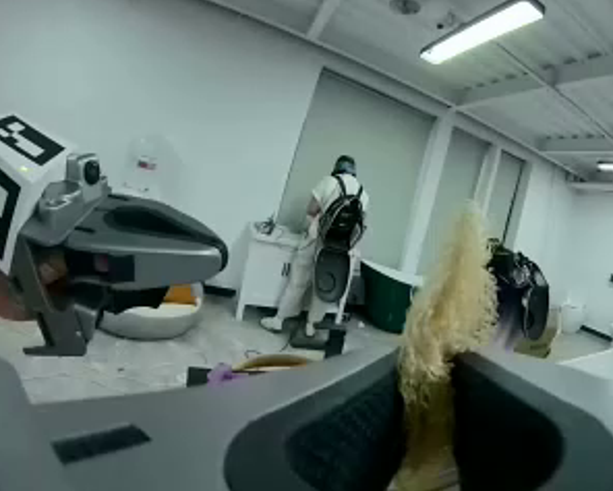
Query: Need depth of the spot at <518, 183> from the camera. Give it in feet.
Result: 12.9
Query: What's the depth to the spot at <605, 32>, in feet?
Result: 3.7
Query: Is the spot at <334, 251> nearer to the camera than the spot at <553, 160>, or the other way round?
Result: spot at <334, 251>
Query: Estimate the real-world distance between the spot at <197, 54> and the spot at <605, 32>. Give it in feet.
Result: 11.6
Query: What's the camera depth reading for the spot at <197, 54>, in feet?
Result: 9.4
